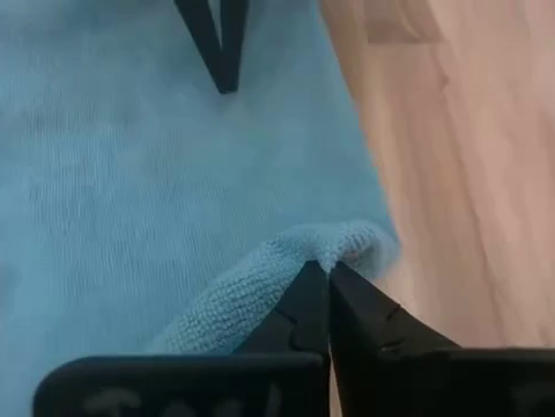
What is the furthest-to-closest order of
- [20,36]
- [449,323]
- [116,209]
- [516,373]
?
[20,36], [116,209], [449,323], [516,373]

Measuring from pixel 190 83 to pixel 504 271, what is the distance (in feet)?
0.566

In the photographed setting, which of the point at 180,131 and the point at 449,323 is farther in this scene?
the point at 180,131

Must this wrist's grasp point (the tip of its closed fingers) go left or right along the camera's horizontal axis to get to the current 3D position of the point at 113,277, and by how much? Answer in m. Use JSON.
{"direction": "left", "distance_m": 0.084}

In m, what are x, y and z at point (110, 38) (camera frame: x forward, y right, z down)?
(0.201, -0.089, -0.091)

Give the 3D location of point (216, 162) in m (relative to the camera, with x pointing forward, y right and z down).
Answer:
(0.179, -0.029, -0.022)

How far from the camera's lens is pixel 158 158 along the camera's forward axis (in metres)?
0.181

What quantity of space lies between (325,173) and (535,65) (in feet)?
0.422

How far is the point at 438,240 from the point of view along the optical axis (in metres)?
0.165

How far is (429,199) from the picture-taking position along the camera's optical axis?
17.1 centimetres

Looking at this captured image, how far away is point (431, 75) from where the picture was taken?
0.635ft

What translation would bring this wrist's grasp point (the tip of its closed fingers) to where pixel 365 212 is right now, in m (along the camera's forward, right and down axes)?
(0.061, 0.028, -0.017)

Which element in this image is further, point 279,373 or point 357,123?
point 357,123

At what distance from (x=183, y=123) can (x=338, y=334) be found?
138mm

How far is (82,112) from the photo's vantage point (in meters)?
0.188

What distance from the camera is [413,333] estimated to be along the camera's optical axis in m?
0.064

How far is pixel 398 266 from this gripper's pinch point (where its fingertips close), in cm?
6.7

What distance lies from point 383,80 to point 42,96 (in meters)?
0.175

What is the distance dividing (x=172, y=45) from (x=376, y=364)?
0.192m

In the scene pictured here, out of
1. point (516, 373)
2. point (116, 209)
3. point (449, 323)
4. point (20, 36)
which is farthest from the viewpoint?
point (20, 36)

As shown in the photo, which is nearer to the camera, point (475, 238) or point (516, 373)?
point (516, 373)

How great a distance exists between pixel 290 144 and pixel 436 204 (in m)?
0.074

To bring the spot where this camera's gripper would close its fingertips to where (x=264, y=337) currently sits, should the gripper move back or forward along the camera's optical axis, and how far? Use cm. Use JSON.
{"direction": "back", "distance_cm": 4.6}

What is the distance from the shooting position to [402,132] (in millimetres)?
183

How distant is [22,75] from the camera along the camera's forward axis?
0.640ft

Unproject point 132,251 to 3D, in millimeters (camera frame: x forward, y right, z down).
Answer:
(167, -65, 19)

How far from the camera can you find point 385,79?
0.194m
